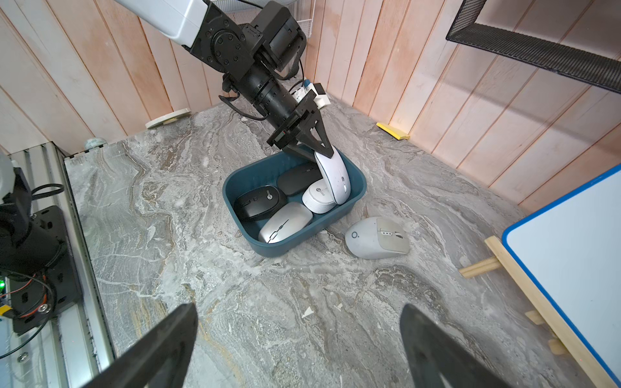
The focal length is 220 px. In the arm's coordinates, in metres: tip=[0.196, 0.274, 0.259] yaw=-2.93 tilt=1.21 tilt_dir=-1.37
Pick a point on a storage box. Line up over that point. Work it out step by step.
Storage box: at (272, 249)
Where the gripper would land: (291, 373)
Error right in the image ≈ -0.034 m
Error up in the image ≈ 0.133 m
Image right, in the arm's axes = (cos(yaw), sin(yaw)) = (cos(-2.93), sin(-2.93)) = (-0.978, -0.210)
Image up, in the arm's axes = (-sin(yaw), cos(yaw)) = (0.210, -0.978)
Move = error right * image right + error up * image up = -0.034 * (-0.978, -0.210) + 0.133 * (0.210, -0.978) = (0.061, -0.123) m
New position = tip + move = (0.196, 0.274) + (0.061, -0.123) = (0.257, 0.151) m
Length of the move = sqrt(0.061^2 + (-0.123)^2) = 0.137 m
Lined up already (within 0.02 m)? 0.137 >= 0.02, so no
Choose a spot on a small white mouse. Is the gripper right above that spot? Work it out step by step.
Small white mouse: at (316, 199)
Where the gripper would land: (291, 373)
Error right in the image ≈ 0.038 m
Error up in the image ≈ 0.242 m
Image right, in the arm's axes = (cos(yaw), sin(yaw)) = (cos(-2.93), sin(-2.93)) = (-0.978, -0.210)
Image up, in the arm's axes = (-sin(yaw), cos(yaw)) = (0.210, -0.978)
Move = error right * image right + error up * image up = 0.038 * (-0.978, -0.210) + 0.242 * (0.210, -0.978) = (0.014, -0.245) m
New position = tip + move = (0.196, 0.274) + (0.014, -0.245) = (0.210, 0.029) m
Length of the move = sqrt(0.014^2 + (-0.245)^2) = 0.245 m
Lined up (within 0.02 m)? 0.245 >= 0.02, so no
